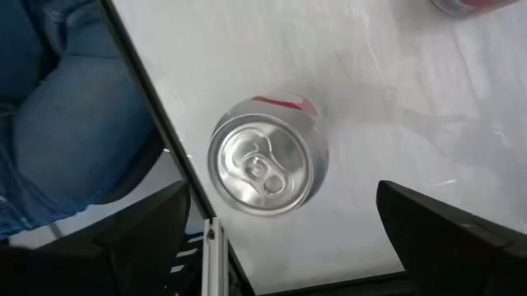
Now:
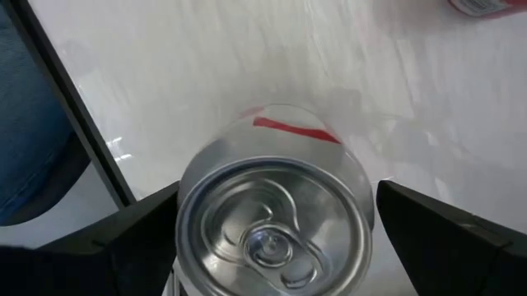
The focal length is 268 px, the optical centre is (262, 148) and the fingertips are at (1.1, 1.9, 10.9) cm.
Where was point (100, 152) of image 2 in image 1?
[175, 145]
